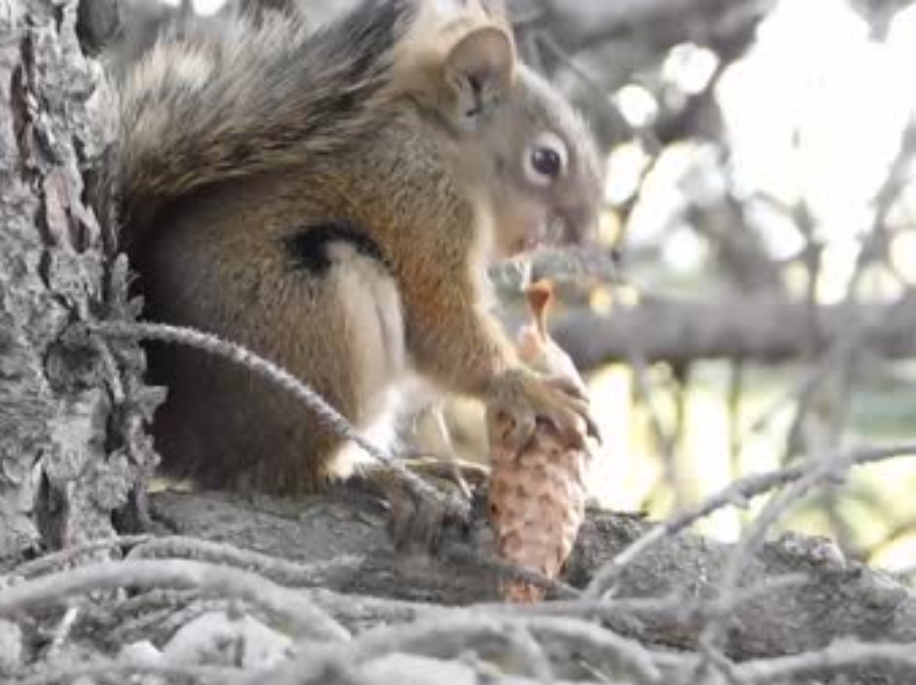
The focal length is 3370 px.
Hey, how wide's the pine cone near column 536, row 471? Use mm.
=> 19
Let me know the length of the pine cone near column 536, row 471. Use mm.
=> 67
Tell me the distance from the viewpoint to the pine cone near column 536, row 471. Use mm.
=> 715
